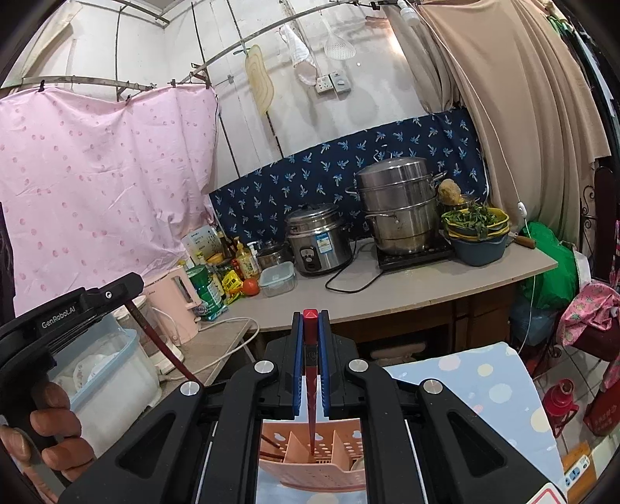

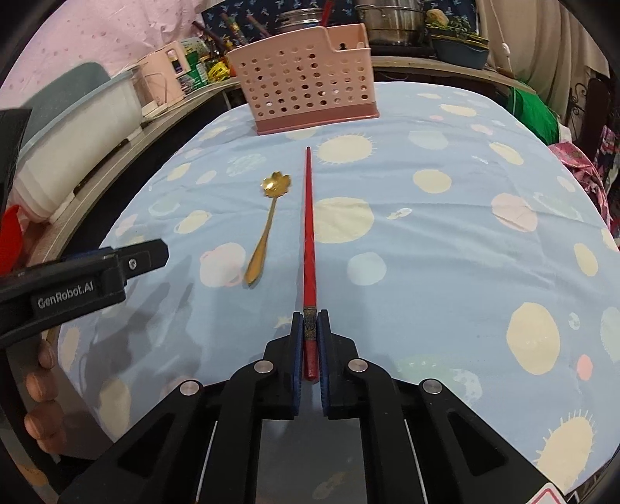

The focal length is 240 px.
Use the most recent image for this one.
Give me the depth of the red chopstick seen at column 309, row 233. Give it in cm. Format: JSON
{"answer_cm": 16}
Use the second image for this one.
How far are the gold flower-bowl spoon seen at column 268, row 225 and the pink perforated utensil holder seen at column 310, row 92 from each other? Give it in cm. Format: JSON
{"answer_cm": 21}
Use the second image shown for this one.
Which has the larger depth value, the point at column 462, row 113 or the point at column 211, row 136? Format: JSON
{"answer": "point at column 211, row 136"}
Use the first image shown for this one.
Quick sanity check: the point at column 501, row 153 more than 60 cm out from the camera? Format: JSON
{"answer": true}
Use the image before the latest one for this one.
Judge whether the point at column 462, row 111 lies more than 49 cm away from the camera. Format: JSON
{"answer": true}
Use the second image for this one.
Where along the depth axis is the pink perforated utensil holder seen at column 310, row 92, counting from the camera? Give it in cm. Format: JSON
{"answer_cm": 26}
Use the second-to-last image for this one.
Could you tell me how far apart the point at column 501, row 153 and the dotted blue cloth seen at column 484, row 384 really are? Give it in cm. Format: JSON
{"answer_cm": 93}
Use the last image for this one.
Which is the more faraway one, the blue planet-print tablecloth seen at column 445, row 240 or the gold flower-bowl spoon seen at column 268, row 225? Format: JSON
{"answer": "gold flower-bowl spoon"}
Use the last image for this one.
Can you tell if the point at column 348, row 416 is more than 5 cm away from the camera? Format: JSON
{"answer": true}
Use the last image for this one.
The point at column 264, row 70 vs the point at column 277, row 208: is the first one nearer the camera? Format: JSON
{"answer": false}
